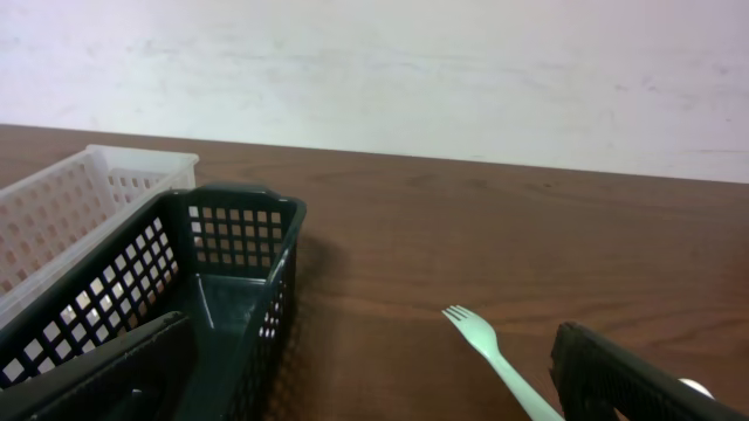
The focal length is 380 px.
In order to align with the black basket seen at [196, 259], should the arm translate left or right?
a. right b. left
b.
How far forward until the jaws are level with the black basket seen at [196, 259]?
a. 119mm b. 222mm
b.
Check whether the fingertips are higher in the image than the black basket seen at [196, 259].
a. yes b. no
b.
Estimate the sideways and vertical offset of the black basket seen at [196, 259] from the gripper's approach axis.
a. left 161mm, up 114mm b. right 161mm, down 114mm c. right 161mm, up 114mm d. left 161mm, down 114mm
d.
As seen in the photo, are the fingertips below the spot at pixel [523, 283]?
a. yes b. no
a.
